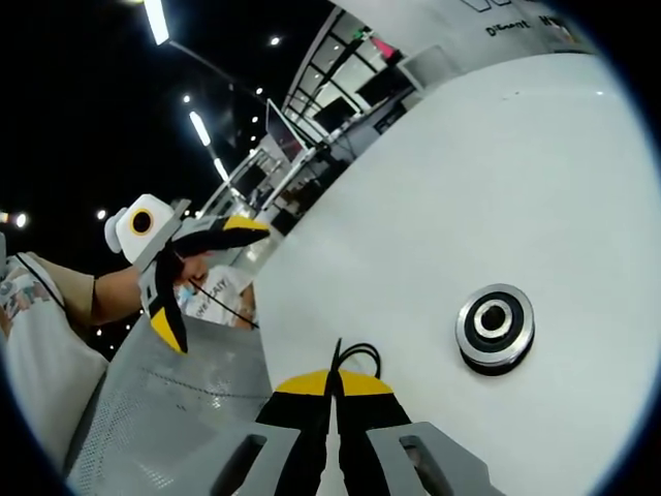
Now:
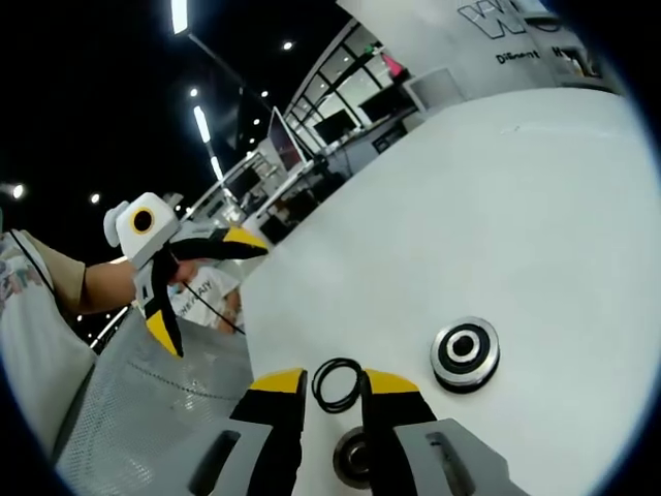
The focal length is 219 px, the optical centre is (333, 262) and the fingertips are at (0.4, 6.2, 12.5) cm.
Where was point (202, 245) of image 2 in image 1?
[204, 238]
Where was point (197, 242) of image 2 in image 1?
[199, 235]
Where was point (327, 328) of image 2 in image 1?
[343, 312]
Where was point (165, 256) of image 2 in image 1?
[170, 257]
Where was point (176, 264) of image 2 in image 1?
[181, 262]
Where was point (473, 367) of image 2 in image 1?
[506, 343]
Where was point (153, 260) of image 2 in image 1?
[156, 261]
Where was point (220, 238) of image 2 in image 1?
[220, 227]
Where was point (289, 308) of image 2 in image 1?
[303, 296]
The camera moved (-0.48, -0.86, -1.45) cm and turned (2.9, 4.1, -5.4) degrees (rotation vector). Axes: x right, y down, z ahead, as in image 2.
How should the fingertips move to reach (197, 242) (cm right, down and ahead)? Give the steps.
Match in image 1: (199, 235)
Lens distortion: large, but it has little effect on this depth
Without the rotation = (199, 235) rotated by (-2.9, -4.1, 5.4) degrees = (180, 231)
Parallax in x = 180 - 197 = -17 px
Pixels from centre = 180 - 333 = -153 px
Depth = (focal length * move right - pixels from centre * move ahead) / parallax = (219 * (-0.48) - (-153) * (-1.45)) / (-17) = (-105.12 - 221.85) / (-17) = -326.97 / (-17) = 19.2 cm
Right of the camera: about -13.8 cm
Down from the camera: about -2.0 cm
From the fingertips = (right, down, depth) - fingertips = (-13.8, -2.0, 19.2) - (0.4, 6.2, 12.5) = (-14.2, -8.2, 6.7) cm
Between the fingers? no
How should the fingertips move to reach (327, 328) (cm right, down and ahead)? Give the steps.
Match in image 1: (343, 312)
Lens distortion: small
Without the rotation = (343, 312) rotated by (-2.9, -4.1, 5.4) degrees = (322, 324)
Parallax in x = 322 - 327 = -5 px, too small to triangulate
Depth by eye: about 21.8 cm
Right of the camera: about -0.5 cm
Down from the camera: about 6.8 cm
From the fingertips = (right, down, depth) - fingertips = (-0.5, 6.8, 21.8) - (0.4, 6.2, 12.5) = (-0.9, 0.6, 9.3) cm
Between the fingers? no
